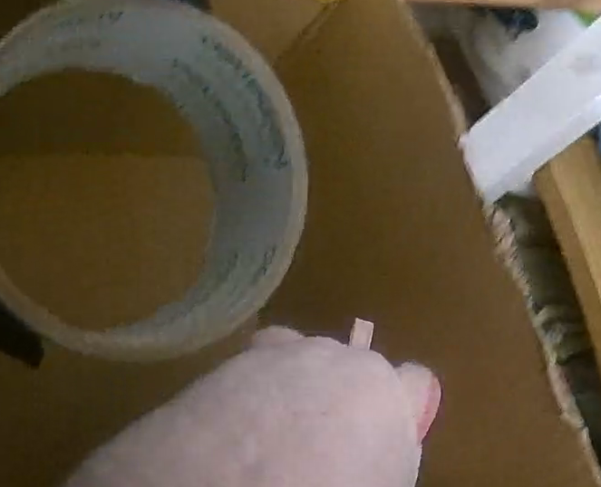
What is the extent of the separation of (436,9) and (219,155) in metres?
0.366

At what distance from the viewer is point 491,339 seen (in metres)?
0.163

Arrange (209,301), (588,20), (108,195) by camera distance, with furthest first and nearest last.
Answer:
(588,20), (108,195), (209,301)

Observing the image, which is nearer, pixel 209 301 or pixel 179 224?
pixel 209 301

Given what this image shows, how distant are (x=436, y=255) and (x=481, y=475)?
5.8 centimetres

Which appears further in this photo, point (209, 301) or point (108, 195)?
point (108, 195)

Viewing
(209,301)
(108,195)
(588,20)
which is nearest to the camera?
(209,301)

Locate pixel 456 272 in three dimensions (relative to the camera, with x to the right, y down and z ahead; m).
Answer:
(0.040, 0.007, 0.173)

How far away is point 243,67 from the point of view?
0.159m

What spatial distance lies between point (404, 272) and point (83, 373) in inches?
4.08

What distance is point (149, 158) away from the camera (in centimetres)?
26.2

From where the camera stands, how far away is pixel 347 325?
0.203 meters

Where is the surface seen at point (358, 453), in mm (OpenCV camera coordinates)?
(11, 37, 117)

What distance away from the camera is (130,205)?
246mm

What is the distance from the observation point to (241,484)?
10.8 cm

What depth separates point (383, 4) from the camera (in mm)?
198

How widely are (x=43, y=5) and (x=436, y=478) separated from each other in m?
0.172

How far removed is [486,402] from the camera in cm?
16.2

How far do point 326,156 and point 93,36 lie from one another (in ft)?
0.283

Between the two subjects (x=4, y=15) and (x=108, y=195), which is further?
(x=108, y=195)

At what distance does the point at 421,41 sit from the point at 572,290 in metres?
0.284

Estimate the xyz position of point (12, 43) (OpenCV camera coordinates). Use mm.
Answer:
(-57, -43, 127)

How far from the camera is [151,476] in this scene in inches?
4.30
